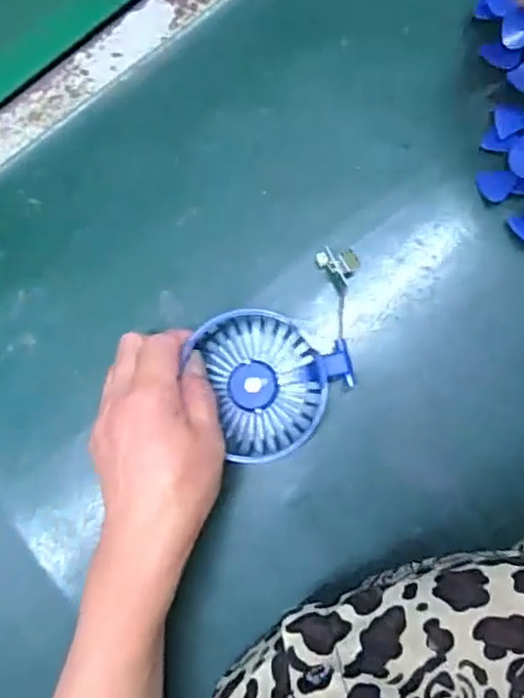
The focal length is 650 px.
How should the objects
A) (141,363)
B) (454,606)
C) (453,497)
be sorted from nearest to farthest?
(454,606), (141,363), (453,497)

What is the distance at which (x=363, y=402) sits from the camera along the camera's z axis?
421 millimetres

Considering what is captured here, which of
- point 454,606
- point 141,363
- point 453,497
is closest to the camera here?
point 454,606

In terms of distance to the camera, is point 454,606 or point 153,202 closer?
point 454,606

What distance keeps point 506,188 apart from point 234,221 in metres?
0.18

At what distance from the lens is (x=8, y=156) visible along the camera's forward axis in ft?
1.46

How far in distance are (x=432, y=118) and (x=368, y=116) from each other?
43 millimetres

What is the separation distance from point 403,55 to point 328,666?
36.6 centimetres

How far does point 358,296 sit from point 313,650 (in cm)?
20.7

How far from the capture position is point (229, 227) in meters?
0.43

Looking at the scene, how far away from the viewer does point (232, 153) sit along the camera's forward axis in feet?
1.43

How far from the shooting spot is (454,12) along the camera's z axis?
0.42 meters

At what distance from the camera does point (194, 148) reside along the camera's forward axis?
437 mm

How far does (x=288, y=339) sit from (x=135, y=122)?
18.4 centimetres

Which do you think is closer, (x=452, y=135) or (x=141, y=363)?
(x=141, y=363)

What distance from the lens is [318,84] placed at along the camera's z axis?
0.43 metres

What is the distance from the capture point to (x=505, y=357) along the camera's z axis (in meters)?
0.41

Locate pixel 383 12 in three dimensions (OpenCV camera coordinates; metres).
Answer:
(0.083, -0.230, 0.424)

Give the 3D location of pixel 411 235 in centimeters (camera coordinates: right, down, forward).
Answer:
(9.8, -7.5, 42.0)

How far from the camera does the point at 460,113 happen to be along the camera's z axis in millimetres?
417

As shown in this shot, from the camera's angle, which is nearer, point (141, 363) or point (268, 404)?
point (141, 363)

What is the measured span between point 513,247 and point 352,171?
0.12 metres

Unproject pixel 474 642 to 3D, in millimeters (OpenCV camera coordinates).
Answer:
(84, 115, 265)
